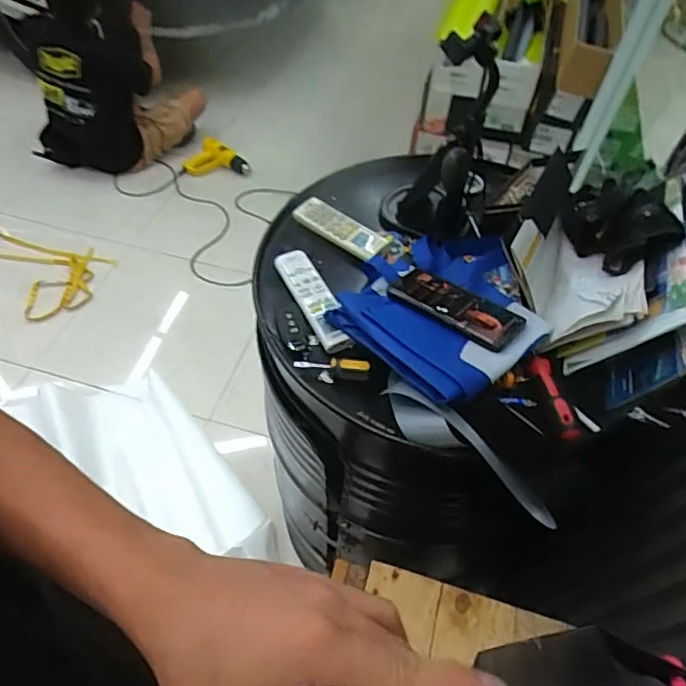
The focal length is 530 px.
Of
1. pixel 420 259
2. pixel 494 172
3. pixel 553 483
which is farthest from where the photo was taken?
pixel 494 172

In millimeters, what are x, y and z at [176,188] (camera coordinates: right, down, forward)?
(-732, -679, 2332)

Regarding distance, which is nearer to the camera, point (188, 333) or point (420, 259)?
point (420, 259)

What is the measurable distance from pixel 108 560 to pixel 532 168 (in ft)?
2.775

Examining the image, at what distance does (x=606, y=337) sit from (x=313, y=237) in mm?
426

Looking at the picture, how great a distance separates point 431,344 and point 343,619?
399 mm

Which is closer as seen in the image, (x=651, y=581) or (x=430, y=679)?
(x=430, y=679)

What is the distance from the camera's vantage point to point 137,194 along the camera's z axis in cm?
233.9

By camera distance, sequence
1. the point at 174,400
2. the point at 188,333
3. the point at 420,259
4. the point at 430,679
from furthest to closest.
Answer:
the point at 188,333
the point at 174,400
the point at 420,259
the point at 430,679

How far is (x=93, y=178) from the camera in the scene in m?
2.395

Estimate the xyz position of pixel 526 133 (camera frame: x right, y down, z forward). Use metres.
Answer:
(0.706, -0.809, 2.047)

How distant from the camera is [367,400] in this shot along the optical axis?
25.51 inches

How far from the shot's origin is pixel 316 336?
0.694 meters

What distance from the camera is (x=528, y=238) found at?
0.668 m

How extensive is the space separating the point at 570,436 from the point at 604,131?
60.89 inches

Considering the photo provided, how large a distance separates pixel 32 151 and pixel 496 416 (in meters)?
2.595

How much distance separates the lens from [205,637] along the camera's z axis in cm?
25.0

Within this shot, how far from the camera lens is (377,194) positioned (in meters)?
0.868

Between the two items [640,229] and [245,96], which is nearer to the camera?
[640,229]

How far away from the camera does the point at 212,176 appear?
237.1 cm

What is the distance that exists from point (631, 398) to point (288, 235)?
514 mm

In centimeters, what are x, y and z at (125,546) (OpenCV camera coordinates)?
(-11.8, 11.1, 28.9)

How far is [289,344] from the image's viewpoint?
2.192 ft
